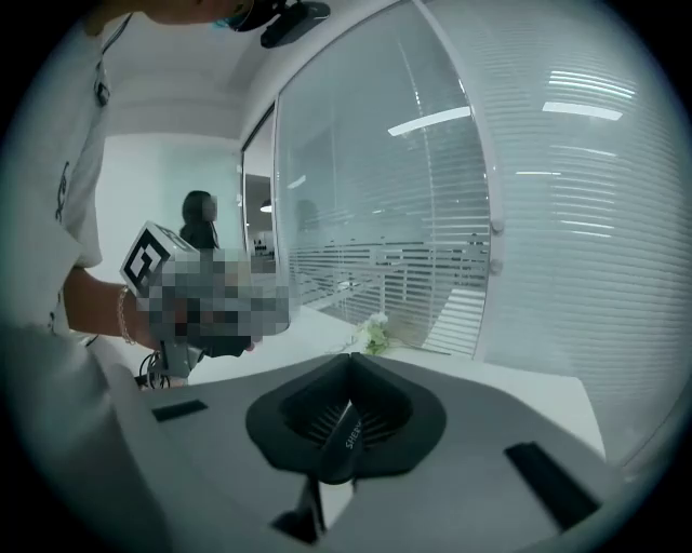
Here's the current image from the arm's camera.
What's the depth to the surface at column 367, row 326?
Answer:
45.9 cm
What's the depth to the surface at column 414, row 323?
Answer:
50.7 cm
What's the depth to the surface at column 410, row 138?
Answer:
40.4 cm
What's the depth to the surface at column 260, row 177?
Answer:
164.9 cm
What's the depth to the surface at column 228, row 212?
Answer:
147.6 cm
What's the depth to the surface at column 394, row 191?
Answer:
48.1 cm
